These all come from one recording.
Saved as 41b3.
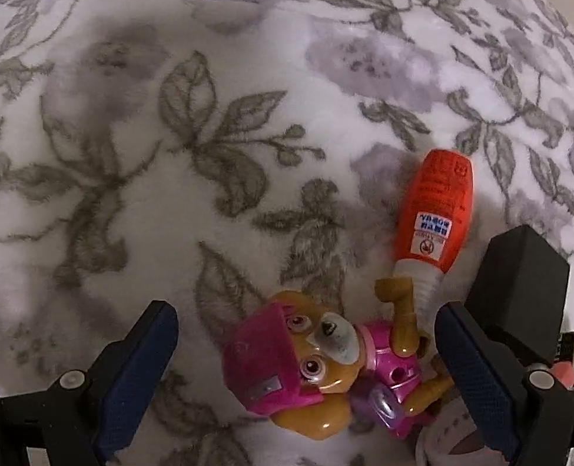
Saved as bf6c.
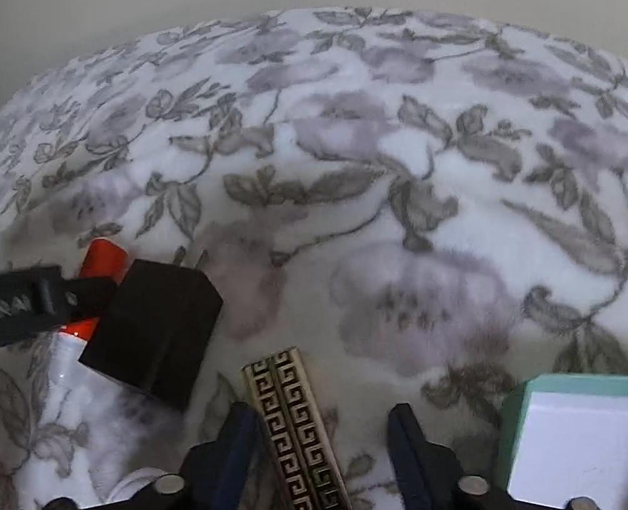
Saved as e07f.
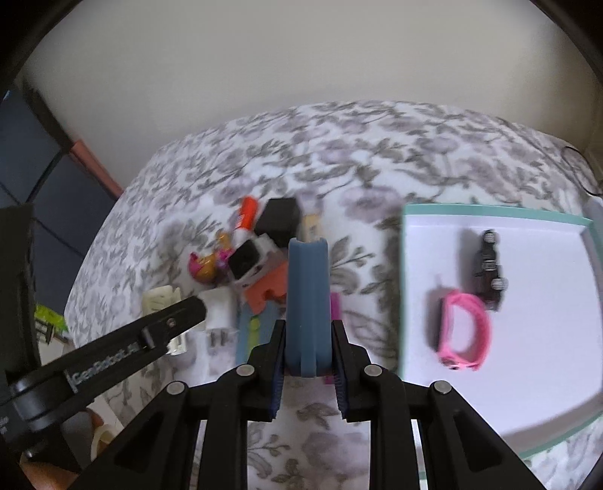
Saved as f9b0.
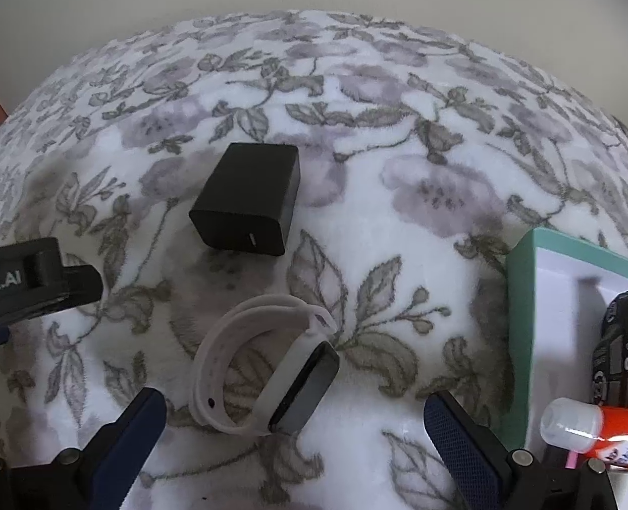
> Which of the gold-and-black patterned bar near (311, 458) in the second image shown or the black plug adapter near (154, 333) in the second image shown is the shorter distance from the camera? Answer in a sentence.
That's the gold-and-black patterned bar.
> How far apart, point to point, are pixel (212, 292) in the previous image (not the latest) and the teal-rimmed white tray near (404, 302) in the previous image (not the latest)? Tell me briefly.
17.9 cm or so.
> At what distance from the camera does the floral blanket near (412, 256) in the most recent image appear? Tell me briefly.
14.5 cm, roughly.
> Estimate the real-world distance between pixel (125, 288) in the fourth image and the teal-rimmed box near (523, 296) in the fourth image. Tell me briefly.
Roughly 19.3 cm.
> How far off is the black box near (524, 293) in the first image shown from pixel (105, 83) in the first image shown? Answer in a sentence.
It's about 19.7 cm.
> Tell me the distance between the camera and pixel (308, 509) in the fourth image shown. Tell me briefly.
Approximately 9.3 cm.
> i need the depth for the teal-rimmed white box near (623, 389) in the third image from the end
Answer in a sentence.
It's roughly 8.5 cm from the lens.
